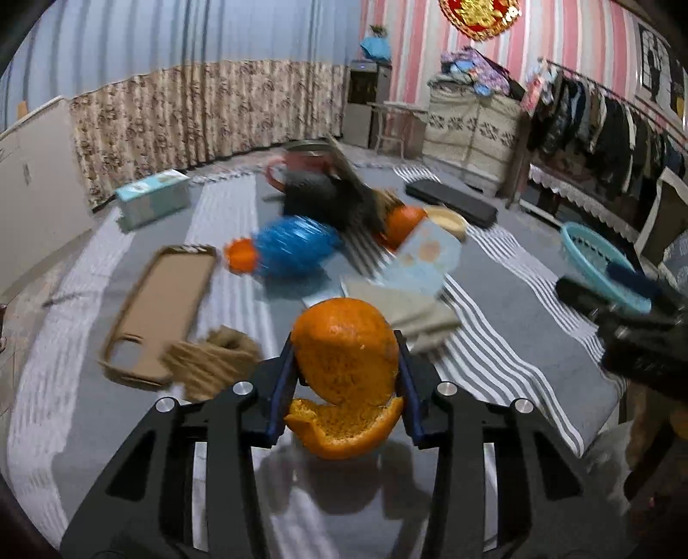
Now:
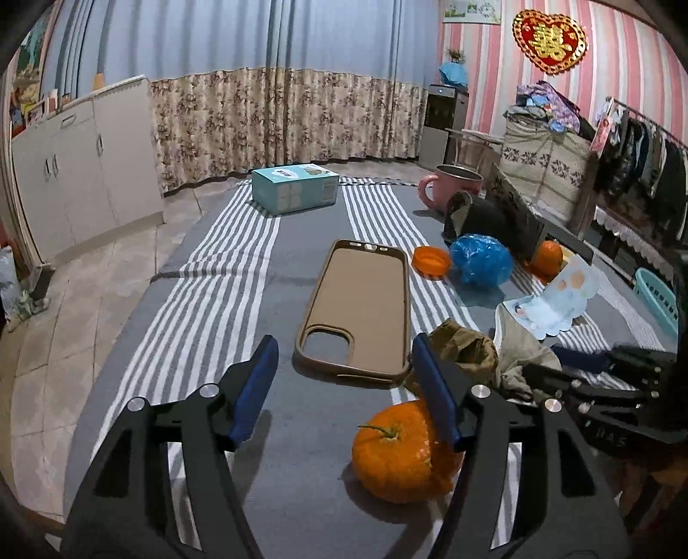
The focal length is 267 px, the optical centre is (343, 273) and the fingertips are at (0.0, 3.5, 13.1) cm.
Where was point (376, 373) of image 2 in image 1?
[148, 377]
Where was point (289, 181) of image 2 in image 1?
[137, 196]
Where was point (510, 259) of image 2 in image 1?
[337, 240]
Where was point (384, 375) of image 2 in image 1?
[153, 379]
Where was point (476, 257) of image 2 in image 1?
[269, 247]
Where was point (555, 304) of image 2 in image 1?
[400, 284]
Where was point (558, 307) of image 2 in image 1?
[404, 286]
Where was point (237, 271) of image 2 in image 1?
[84, 293]
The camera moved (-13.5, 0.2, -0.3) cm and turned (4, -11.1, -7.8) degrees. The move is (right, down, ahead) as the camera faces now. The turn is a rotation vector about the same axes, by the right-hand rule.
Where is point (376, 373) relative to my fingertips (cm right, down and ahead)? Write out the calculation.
Match in image 1: (148, 377)
Lens distortion: too large to triangulate
Depth by eye ≈ 15.4 cm
Right of the camera ≈ 2.0 cm
Down from the camera ≈ 6.1 cm
From the fingertips = (right, down, depth) - fingertips = (2.0, 6.1, 15.4) - (0.0, 3.5, 13.1) = (2.0, 2.6, 2.3) cm
Would the fingertips close on that exact spot? no
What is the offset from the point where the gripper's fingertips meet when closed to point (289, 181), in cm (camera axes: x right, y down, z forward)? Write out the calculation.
Match in image 1: (137, 196)
Lens distortion: too large to triangulate
Depth by eye ≈ 32.5 cm
Right of the camera ≈ -7.0 cm
Down from the camera ≈ -11.9 cm
From the fingertips = (right, down, depth) - fingertips = (-7.0, -11.9, 32.5) - (0.0, 3.5, 13.1) = (-7.0, -15.4, 19.4) cm
Would the fingertips close on that exact spot? no
